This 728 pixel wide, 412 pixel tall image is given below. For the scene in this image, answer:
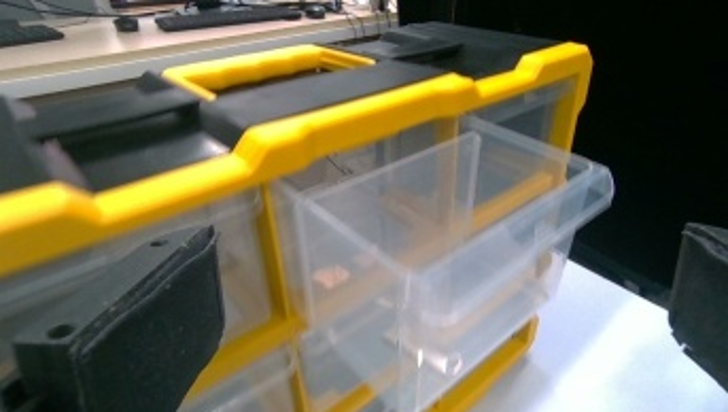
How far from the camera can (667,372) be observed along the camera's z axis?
440 millimetres

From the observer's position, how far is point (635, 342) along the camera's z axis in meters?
0.474

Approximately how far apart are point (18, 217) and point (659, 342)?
1.817 ft

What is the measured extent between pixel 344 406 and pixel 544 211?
7.82 inches

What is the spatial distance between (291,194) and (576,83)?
9.42 inches

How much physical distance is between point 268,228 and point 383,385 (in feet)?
0.278

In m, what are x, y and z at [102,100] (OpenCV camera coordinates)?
(-0.133, -0.054, 0.245)

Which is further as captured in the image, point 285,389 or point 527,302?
point 285,389

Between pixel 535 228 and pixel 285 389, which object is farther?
pixel 285 389

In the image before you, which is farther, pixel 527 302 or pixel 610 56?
pixel 610 56

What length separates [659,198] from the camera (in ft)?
3.186

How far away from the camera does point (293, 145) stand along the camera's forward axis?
19.2 centimetres

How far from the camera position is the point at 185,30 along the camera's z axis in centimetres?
146.6

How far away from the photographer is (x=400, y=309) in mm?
154

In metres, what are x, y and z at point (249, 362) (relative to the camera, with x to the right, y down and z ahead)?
(-0.056, 0.077, 0.229)

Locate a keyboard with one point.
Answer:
(234, 15)

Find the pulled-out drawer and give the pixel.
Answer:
(446, 245)

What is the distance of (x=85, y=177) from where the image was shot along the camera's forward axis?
17.9 centimetres

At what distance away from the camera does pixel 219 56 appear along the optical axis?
4.400 ft
